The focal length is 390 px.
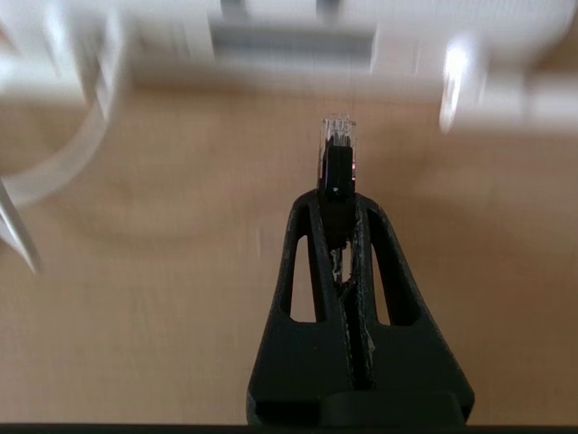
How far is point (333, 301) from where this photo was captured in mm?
90

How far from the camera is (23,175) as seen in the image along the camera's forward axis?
0.479ft

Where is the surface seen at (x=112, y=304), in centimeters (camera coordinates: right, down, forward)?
(-5.9, 2.9, 13.2)

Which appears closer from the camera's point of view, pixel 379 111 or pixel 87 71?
pixel 87 71

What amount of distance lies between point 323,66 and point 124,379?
130mm

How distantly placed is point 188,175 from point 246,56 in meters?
0.049

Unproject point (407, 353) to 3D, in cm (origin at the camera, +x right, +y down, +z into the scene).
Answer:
(2.5, 2.8, 7.9)

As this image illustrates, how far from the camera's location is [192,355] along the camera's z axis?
127mm

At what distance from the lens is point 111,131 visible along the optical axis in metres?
0.153

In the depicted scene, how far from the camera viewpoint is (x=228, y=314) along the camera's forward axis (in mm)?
132

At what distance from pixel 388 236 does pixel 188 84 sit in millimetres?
105

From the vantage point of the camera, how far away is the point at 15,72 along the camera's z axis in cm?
12.8

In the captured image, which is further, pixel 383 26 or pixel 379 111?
pixel 379 111

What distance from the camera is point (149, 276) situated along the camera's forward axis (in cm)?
13.5

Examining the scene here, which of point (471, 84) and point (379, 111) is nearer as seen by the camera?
point (471, 84)

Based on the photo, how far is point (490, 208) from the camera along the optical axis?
14.7 cm

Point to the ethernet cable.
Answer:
(338, 163)

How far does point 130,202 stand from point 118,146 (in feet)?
0.079
